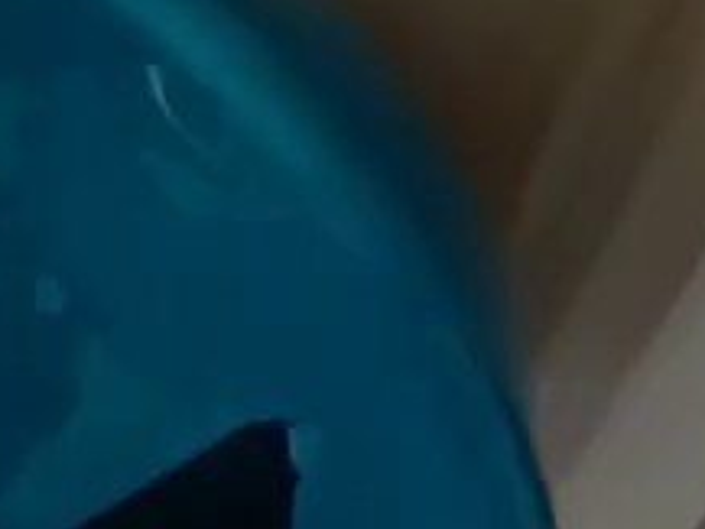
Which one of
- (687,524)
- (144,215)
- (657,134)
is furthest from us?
(144,215)

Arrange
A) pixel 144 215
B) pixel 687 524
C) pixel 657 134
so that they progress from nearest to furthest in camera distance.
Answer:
1. pixel 657 134
2. pixel 687 524
3. pixel 144 215

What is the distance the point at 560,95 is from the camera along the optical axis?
133 mm

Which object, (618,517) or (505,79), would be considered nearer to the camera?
(505,79)

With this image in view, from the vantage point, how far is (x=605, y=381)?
5.87 inches

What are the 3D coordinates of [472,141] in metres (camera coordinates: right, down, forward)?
(0.017, -0.017, 0.142)

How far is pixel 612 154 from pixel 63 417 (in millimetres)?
108

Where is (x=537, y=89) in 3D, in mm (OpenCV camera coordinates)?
(24, -22, 134)

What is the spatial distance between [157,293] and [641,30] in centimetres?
9.3

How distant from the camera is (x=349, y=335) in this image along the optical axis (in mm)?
163

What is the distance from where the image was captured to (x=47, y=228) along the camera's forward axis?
7.05 inches

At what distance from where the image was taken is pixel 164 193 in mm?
172

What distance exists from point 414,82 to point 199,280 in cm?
5.5

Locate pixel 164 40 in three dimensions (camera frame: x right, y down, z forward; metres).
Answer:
(-0.013, -0.016, 0.078)

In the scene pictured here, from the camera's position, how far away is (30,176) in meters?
0.174

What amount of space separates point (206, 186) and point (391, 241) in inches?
3.68

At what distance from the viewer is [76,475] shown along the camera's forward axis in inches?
7.43

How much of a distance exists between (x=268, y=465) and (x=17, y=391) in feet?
0.348

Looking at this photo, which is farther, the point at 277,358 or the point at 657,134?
the point at 277,358

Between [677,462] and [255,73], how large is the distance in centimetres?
10.1

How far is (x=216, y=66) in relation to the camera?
3.04 inches

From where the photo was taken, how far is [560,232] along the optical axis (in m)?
0.142
